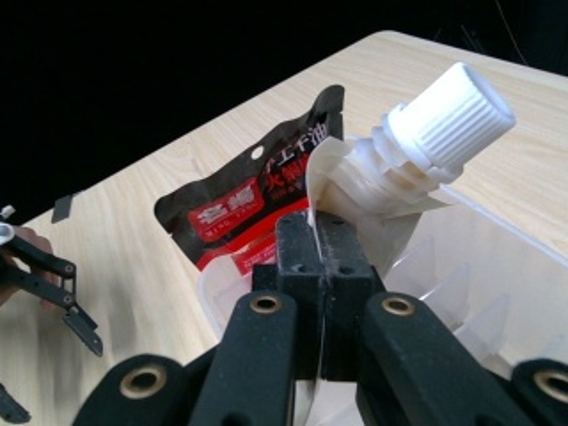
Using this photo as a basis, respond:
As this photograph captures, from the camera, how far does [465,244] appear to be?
210 millimetres

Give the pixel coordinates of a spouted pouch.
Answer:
(391, 164)

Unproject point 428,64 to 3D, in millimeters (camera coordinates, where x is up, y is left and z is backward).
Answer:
(180, -175, -473)

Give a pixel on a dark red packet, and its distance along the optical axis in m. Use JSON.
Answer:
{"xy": [251, 201], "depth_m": 0.219}

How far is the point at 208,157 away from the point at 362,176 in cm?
38.1

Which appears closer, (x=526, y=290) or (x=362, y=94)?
(x=526, y=290)

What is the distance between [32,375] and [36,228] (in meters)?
0.209

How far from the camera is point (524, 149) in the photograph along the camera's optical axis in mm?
340

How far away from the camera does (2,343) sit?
338 mm

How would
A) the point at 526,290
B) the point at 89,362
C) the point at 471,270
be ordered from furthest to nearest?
the point at 89,362 > the point at 471,270 > the point at 526,290

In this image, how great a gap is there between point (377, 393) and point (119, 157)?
110.6 centimetres

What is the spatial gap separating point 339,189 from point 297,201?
130 millimetres

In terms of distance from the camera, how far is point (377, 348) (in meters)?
0.065

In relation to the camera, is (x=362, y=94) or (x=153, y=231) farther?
(x=362, y=94)

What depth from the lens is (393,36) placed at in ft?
1.811

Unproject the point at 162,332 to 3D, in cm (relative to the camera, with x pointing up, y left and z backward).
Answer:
(-9.4, 9.6, -30.0)

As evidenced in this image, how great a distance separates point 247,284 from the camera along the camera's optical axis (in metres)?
0.236

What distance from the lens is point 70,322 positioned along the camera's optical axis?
10.67 inches

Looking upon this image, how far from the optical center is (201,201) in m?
0.192
